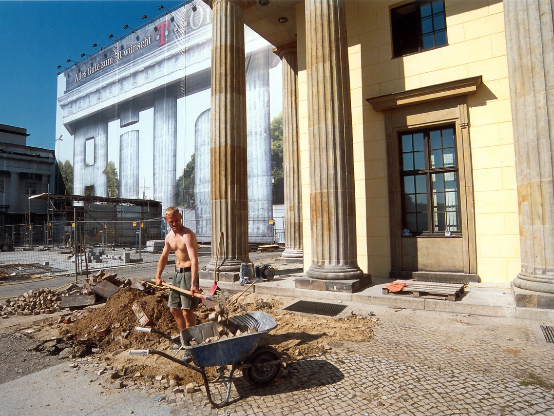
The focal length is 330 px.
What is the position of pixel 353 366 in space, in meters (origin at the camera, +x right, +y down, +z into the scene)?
(0.95, 1.96, 4.09)

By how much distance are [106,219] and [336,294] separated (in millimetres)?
30084

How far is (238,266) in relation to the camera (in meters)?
9.75

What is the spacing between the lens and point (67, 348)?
5076 millimetres

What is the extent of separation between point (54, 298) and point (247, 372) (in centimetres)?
685

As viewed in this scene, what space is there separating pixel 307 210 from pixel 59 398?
26.4 feet

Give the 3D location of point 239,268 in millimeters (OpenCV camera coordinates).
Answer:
(-1103, 1779, 9719)

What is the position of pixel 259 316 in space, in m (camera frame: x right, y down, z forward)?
(-0.22, 1.38, 4.20)

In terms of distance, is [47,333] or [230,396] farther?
[47,333]

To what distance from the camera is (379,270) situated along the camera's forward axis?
9504mm

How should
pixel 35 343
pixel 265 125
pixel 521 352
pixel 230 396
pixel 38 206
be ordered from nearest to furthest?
1. pixel 230 396
2. pixel 521 352
3. pixel 35 343
4. pixel 265 125
5. pixel 38 206

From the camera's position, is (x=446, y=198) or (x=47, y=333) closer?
(x=47, y=333)

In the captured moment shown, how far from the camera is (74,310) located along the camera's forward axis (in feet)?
25.1

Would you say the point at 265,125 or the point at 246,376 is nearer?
the point at 246,376

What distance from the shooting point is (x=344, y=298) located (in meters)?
7.51

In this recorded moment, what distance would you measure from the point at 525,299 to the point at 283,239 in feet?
66.9

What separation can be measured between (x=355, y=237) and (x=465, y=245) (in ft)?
9.09

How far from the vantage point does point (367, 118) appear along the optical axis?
971 centimetres

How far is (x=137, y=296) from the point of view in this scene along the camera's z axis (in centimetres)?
663

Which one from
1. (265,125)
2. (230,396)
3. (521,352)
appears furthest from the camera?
(265,125)

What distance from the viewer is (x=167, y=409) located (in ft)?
10.7

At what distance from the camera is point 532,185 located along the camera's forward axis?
6.23 metres

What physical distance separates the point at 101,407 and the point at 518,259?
8.69 m
